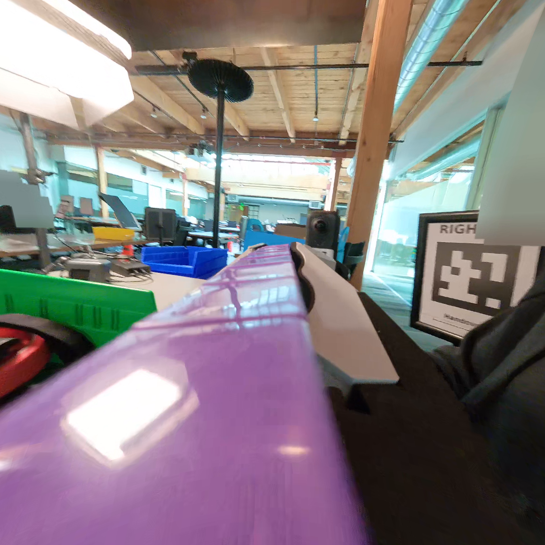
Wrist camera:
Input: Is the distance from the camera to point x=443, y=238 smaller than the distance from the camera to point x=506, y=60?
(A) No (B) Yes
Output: B
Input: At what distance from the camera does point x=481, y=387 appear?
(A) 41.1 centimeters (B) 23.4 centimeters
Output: B
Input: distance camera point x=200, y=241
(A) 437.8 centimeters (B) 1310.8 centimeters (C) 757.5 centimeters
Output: A
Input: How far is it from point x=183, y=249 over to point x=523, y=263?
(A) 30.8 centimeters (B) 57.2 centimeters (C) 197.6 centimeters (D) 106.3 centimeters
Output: D
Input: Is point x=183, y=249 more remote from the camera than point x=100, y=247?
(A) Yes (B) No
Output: B
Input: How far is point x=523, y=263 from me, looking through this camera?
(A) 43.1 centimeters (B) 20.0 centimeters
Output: A
